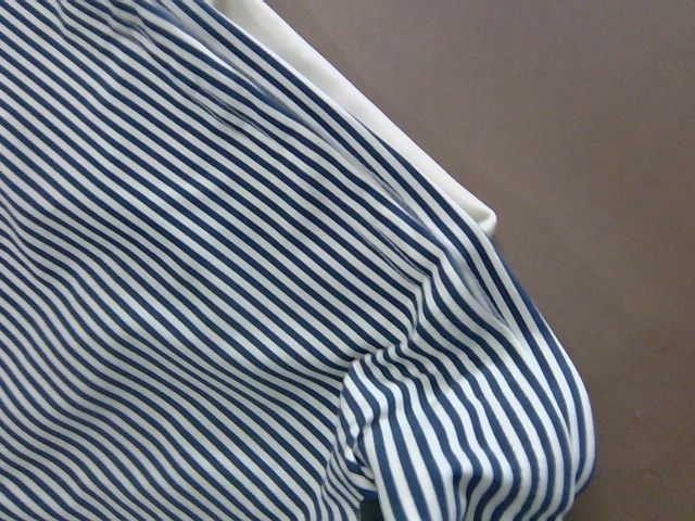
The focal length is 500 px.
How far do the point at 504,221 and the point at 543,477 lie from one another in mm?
105

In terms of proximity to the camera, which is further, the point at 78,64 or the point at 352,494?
the point at 78,64

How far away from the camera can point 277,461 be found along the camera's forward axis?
0.230m

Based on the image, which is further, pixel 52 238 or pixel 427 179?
pixel 52 238

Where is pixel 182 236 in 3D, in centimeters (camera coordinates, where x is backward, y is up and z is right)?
(-23.3, 1.1, -7.7)

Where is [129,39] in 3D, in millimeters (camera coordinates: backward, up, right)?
(-242, 106, -106)

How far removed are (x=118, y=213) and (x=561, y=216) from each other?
20.3cm

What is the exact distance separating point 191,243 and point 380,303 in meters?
0.091

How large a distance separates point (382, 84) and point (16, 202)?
186 millimetres

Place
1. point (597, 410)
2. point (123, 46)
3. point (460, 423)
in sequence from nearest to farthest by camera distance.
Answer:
point (460, 423), point (597, 410), point (123, 46)

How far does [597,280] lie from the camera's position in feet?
0.719

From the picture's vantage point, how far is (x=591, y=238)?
0.722 ft

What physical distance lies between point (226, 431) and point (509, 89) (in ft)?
0.671

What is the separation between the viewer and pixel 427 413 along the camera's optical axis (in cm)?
19.8

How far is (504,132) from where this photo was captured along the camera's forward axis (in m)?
0.226

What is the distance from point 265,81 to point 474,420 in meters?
0.172

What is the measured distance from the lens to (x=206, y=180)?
23.6 cm

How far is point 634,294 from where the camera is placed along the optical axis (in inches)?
8.56

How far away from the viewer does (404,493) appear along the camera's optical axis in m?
0.176

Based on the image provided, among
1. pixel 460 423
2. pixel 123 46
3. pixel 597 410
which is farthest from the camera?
pixel 123 46

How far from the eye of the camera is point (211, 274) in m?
0.232

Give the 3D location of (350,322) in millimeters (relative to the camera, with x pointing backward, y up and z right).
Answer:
(-226, -29, 1)

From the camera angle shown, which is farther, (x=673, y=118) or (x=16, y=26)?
(x=16, y=26)
